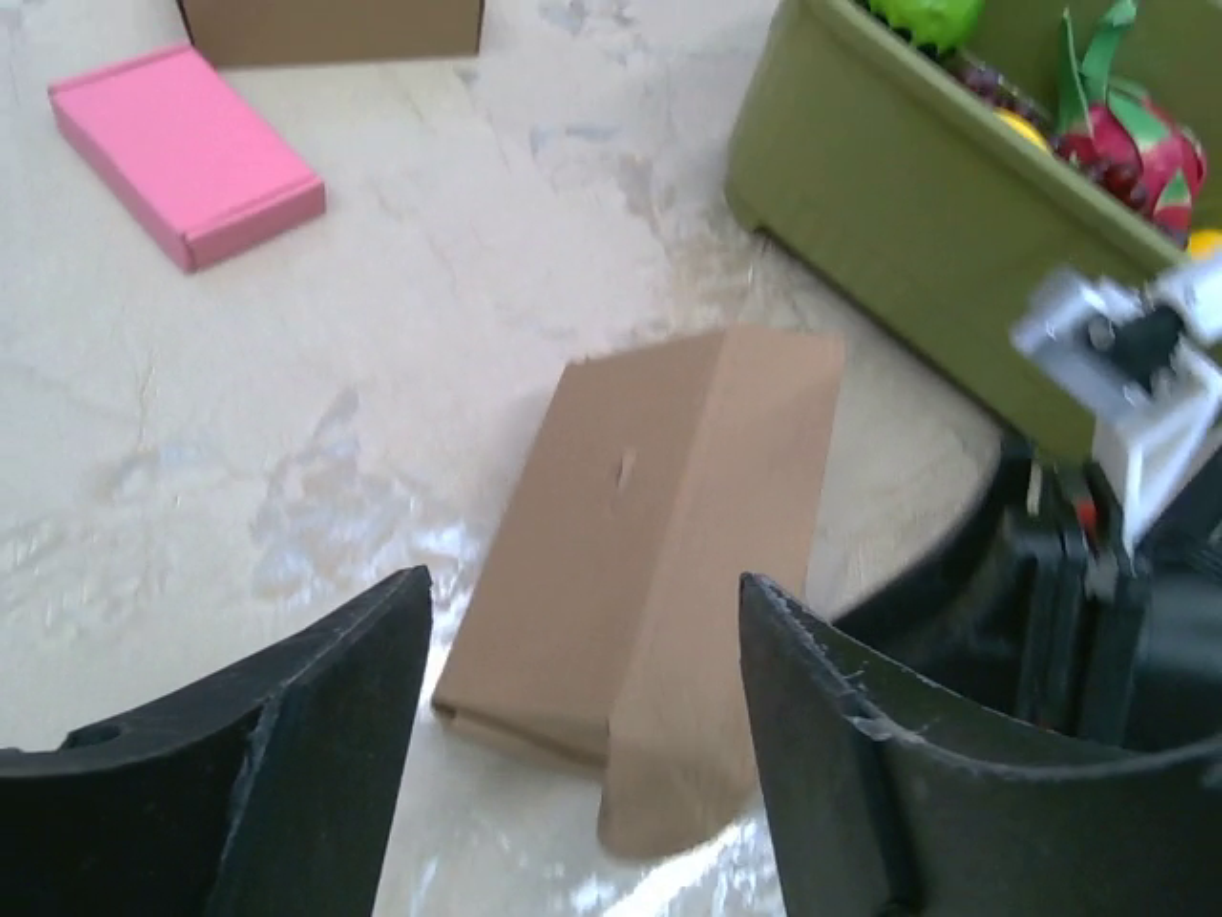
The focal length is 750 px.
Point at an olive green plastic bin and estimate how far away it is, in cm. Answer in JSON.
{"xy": [867, 161], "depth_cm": 40.8}
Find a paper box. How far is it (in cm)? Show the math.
Pixel: (188, 157)
Edges: (111, 67), (264, 240)
Size in the image = √((264 - 111)² + (240 - 67)²) = 231 px
Real size ≈ 13.1 cm
Distance from the camera = focal length × real size / size in the image = 750 × 13.1 / 231 = 42.5 cm
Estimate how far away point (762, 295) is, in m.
0.492
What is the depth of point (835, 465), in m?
0.446
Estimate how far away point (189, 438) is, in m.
0.357
